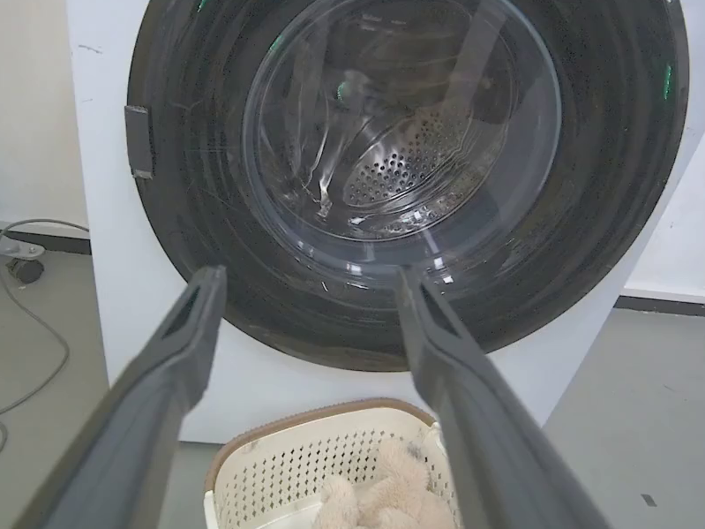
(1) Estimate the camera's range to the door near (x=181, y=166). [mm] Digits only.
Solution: 387
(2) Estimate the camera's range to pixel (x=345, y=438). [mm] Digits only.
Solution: 589
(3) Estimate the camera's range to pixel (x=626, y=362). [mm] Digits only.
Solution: 1041
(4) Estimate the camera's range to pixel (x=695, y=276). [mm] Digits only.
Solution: 1225
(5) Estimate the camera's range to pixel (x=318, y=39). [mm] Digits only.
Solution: 384
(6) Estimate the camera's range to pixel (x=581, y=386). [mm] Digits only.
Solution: 937
